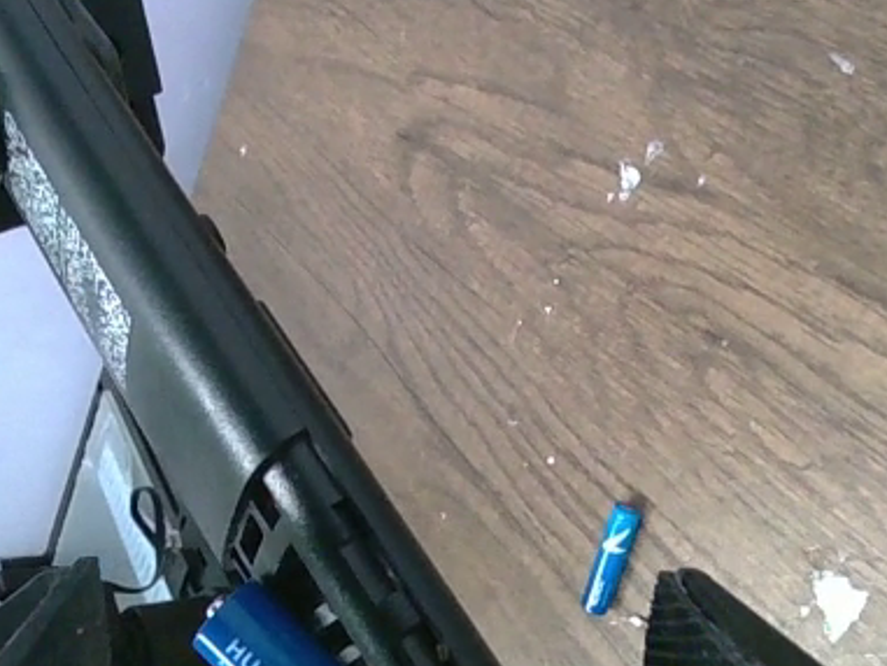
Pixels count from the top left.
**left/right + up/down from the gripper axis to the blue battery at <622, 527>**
right 7.7 cm, then down 14.4 cm

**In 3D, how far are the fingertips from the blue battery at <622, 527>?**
approximately 25.2 cm

